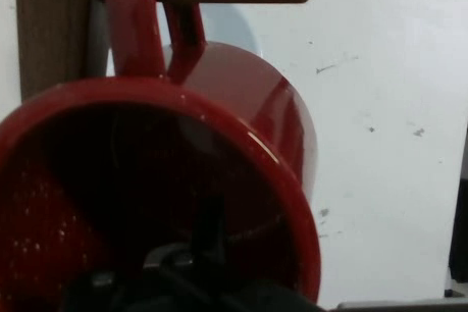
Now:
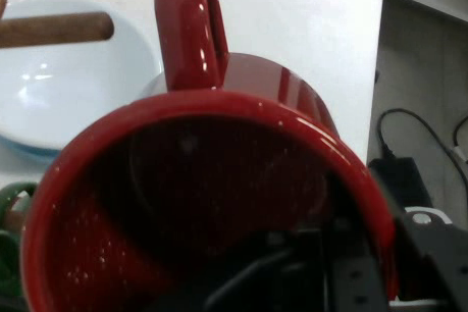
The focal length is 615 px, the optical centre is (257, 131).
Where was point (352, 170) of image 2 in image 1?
moved
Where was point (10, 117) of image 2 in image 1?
hidden
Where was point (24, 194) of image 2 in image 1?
hidden
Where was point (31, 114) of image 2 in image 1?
hidden
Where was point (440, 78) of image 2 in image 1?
out of view
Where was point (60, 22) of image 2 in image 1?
out of view
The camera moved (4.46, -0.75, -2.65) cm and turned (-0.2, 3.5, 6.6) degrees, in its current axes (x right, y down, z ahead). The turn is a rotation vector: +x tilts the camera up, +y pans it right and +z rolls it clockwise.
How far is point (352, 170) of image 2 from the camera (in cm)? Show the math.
In image 1: it moved, so can't triangulate
Depth ≈ 14.3 cm
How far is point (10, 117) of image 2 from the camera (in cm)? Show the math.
In image 1: hidden, so can't triangulate
Depth ≈ 48.5 cm
